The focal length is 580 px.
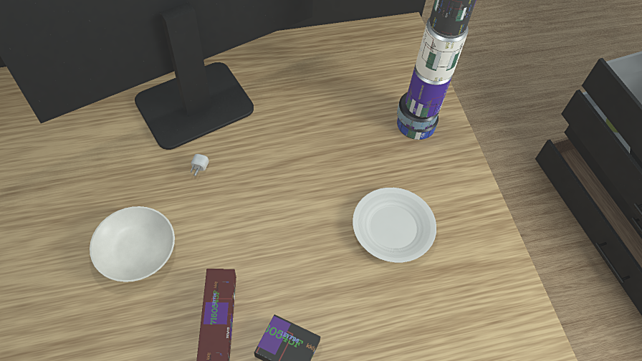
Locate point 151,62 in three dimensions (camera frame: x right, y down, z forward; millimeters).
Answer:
(-320, -222, 1096)

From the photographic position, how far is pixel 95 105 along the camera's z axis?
1.250 meters

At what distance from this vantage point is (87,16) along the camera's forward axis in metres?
0.945

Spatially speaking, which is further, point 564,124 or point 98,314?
point 564,124

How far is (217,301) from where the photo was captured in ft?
3.265

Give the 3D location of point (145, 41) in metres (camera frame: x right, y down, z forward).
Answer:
(-0.318, -0.251, 1.049)

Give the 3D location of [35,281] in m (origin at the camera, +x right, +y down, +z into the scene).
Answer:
(-0.511, 0.181, 1.039)

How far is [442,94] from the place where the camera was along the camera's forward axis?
3.719ft

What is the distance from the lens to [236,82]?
4.235ft

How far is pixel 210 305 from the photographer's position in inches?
39.02

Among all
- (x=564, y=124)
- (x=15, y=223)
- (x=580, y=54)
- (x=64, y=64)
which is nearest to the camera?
(x=64, y=64)

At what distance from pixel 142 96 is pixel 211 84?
150 millimetres

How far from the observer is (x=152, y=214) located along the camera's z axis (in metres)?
1.095

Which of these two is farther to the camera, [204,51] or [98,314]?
[204,51]

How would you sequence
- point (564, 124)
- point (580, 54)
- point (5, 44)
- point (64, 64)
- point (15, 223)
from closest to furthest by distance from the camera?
point (5, 44), point (64, 64), point (15, 223), point (564, 124), point (580, 54)

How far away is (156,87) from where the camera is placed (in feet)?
4.174

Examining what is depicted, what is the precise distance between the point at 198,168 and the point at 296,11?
0.382 m

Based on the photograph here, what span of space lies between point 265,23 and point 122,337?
0.658 m

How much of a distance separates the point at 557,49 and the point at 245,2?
165.8 cm

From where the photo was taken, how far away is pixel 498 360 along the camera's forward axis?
1006 mm

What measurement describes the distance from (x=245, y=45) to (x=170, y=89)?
8.36 inches

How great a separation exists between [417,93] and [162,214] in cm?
54.1

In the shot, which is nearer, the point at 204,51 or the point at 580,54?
the point at 204,51
